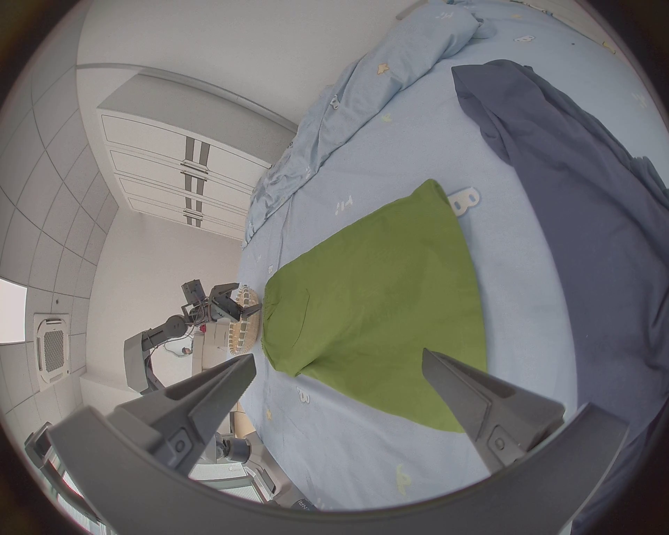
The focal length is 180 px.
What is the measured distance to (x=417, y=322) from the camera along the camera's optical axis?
18.1cm

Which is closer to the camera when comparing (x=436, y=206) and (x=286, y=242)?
(x=436, y=206)

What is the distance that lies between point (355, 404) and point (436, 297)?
0.628 ft

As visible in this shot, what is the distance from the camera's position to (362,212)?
0.313 m

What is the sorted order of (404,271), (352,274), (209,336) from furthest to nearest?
(209,336), (352,274), (404,271)

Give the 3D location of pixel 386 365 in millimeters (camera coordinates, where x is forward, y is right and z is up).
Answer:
(193, 63, -116)

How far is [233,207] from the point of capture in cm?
164.9

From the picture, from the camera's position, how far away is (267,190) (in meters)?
0.800

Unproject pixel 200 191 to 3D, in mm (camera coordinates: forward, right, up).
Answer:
(1375, -1238, 716)

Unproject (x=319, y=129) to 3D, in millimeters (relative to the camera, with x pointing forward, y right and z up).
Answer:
(469, -42, 424)

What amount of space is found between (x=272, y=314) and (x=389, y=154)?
0.446 meters

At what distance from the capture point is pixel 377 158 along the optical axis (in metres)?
0.314

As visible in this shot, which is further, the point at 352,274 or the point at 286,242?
the point at 286,242

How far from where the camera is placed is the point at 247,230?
111.2cm

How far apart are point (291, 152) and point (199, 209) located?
1642 mm

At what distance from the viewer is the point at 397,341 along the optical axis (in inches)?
7.58

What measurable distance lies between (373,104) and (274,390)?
78.0 centimetres

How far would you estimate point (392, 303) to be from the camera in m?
0.197

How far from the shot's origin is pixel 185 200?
4.845 feet

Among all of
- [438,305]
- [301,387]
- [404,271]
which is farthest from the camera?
[301,387]

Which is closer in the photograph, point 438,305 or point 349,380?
point 438,305

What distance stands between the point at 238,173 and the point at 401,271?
1514 millimetres

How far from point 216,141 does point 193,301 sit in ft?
3.704
